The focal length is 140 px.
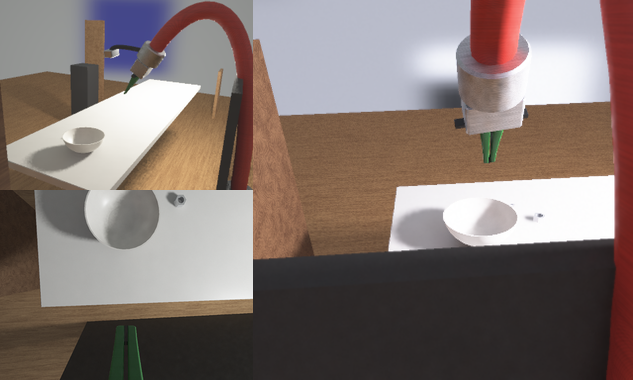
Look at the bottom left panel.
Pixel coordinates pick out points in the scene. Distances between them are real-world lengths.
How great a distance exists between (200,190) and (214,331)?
2.777 feet

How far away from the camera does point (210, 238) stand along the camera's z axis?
404mm

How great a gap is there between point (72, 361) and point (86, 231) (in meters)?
0.55

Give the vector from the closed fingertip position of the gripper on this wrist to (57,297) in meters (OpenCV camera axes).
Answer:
(-0.177, -0.004, 0.243)

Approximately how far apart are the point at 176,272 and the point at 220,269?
136 millimetres

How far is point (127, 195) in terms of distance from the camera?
352 mm

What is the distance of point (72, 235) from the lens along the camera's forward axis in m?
0.36

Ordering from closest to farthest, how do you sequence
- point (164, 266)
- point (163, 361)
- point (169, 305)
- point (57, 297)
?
point (57, 297)
point (164, 266)
point (163, 361)
point (169, 305)

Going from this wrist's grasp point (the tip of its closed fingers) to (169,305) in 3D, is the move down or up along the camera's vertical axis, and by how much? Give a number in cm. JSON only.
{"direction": "down", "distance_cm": 14.1}

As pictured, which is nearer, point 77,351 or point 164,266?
point 164,266

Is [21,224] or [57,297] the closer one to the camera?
[57,297]

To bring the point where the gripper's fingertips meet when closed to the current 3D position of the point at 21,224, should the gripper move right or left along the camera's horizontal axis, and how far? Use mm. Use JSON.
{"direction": "left", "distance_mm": 580}

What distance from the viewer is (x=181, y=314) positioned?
123.9 cm

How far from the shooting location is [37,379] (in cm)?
113.2

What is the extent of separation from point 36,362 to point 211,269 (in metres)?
1.36

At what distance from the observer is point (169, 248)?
1.286ft

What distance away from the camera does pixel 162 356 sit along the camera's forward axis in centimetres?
64.3

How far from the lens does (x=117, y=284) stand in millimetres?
382

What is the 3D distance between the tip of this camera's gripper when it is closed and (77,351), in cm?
69.2

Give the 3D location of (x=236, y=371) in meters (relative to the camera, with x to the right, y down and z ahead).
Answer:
(0.417, 0.328, 0.541)

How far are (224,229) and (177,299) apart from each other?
0.24 m

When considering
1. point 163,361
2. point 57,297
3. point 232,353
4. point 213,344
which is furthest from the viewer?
point 213,344

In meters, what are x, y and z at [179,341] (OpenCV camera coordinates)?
(0.292, 0.312, 0.782)

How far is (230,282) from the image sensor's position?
1.384ft

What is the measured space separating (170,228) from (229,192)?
0.659ft

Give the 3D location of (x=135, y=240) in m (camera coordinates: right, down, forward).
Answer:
(0.023, -0.112, 0.358)

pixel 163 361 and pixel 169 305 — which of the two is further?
pixel 169 305
